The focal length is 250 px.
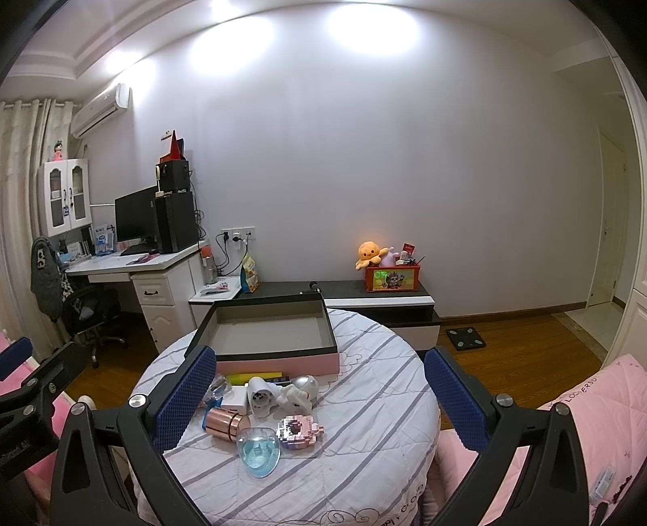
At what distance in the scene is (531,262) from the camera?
1.526 m

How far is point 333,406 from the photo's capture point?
0.349 m

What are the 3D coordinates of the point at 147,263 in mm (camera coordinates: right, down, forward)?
(-978, -81, 1187)

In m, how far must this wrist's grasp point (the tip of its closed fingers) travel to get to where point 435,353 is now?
0.059

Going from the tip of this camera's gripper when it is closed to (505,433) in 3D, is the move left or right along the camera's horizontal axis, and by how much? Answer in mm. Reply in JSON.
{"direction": "right", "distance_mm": 54}

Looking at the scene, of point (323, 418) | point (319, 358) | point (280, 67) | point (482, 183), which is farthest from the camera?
point (482, 183)

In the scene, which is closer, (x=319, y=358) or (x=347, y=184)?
(x=319, y=358)

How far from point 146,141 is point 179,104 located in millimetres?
406

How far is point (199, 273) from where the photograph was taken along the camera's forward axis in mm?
1543

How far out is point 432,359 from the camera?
0.101 m

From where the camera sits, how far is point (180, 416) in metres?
0.070

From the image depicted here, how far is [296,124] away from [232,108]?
47.5 cm

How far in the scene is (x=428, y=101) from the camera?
1.236m

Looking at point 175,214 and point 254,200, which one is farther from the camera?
point 254,200

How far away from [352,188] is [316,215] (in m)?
0.288

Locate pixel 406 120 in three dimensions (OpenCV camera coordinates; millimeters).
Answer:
(565, -1008, 1302)

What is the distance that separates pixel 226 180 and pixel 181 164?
336 millimetres

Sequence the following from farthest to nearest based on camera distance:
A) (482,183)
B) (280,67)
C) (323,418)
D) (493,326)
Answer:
(493,326), (482,183), (280,67), (323,418)

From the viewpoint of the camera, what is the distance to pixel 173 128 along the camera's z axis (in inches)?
54.39

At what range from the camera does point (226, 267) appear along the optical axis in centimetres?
170.6

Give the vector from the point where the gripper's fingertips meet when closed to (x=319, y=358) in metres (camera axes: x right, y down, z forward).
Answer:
(0.001, 0.101, 0.281)

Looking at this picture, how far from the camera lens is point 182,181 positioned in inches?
53.49

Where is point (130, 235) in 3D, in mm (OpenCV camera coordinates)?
(-1465, -327, 1514)

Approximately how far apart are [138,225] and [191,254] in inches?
22.86

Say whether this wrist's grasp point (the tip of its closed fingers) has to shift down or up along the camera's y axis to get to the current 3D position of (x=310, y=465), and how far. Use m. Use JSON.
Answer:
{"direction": "down", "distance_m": 0.200}

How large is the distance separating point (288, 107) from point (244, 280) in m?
1.160
